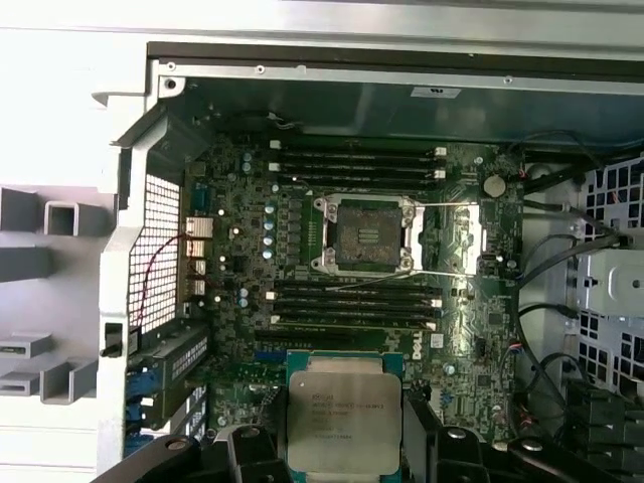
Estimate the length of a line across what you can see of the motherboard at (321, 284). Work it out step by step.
Actual size ≈ 29.6 cm
Opposite edges: (187, 279), (509, 293)
Apparent size = √((509 - 187)² + (293 - 279)²) = 322 px
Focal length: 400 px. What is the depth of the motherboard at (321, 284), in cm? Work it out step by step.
Depth = focal length · actual size / apparent size = 400 · 29.6 / 322 = 36.8 cm
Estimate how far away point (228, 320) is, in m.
0.373
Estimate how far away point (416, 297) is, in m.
0.366
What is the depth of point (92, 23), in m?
0.389
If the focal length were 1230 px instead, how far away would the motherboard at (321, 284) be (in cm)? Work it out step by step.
Depth = focal length · actual size / apparent size = 1230 · 29.6 / 322 = 113.1 cm
